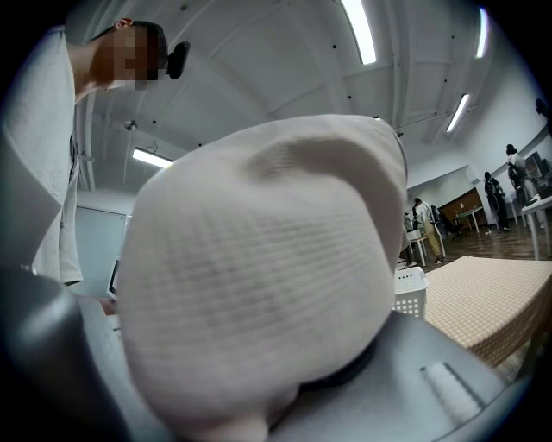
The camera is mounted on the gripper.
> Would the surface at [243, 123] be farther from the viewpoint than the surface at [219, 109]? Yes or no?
Yes.
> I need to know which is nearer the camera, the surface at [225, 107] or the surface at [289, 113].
surface at [225, 107]
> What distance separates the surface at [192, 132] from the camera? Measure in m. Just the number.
2.10
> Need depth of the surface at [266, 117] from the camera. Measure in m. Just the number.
2.19
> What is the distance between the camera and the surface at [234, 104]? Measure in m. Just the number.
1.82
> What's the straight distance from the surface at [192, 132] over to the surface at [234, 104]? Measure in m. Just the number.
1.04
